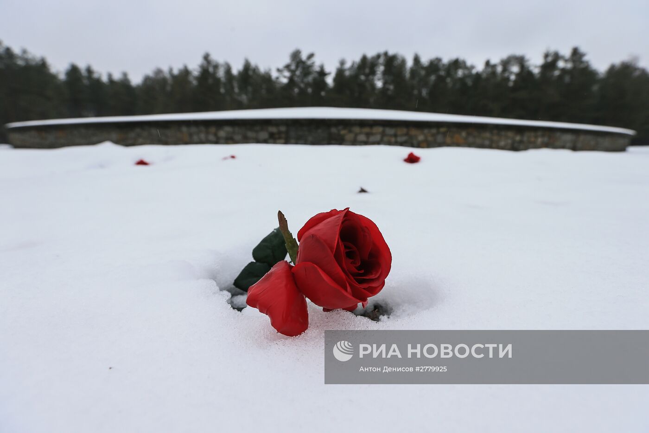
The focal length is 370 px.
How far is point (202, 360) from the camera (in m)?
0.232
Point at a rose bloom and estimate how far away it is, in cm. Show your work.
Pixel: (325, 270)
Edge pixels: (264, 313), (379, 231)
Size in the image = √((379 - 264)² + (313 - 231)²) = 141 px
Real size ≈ 8.9 cm
Depth = focal length · real size / size in the image = 370 · 8.9 / 141 = 23.4 cm
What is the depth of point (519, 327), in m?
0.251
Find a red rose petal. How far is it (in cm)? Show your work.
Pixel: (280, 301)
Edge pixels: (267, 274), (298, 335)
Size in the image = √((298 - 267)² + (335 - 274)²) = 68 px
Real size ≈ 4.3 cm
Depth = focal length · real size / size in the image = 370 · 4.3 / 68 = 23.4 cm
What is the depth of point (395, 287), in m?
0.323
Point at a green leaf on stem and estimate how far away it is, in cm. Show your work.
Pixel: (287, 237)
Edge pixels: (279, 210), (295, 263)
Size in the image = √((295 - 279)² + (263 - 210)²) = 55 px
Real size ≈ 4.1 cm
Depth = focal length · real size / size in the image = 370 · 4.1 / 55 = 27.6 cm
